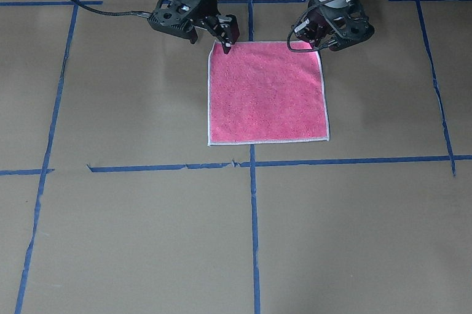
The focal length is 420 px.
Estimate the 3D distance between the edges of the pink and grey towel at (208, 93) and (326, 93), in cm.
24.9
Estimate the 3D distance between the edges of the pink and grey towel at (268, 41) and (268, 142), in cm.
23.7
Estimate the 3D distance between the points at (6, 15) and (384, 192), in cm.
91.0
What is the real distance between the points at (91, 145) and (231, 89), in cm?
29.8
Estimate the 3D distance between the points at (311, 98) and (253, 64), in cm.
14.9
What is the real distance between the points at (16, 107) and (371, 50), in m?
0.76
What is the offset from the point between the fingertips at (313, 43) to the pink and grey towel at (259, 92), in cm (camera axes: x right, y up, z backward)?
-11.7, -10.8, 3.4
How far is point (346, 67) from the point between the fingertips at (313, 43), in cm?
9.1
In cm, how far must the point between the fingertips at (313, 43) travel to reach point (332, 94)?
12.0
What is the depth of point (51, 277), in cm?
73.8
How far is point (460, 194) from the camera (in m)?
0.82
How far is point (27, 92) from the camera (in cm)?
87.8
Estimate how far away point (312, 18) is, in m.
0.80
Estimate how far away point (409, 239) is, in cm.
78.6
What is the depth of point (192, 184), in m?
0.81
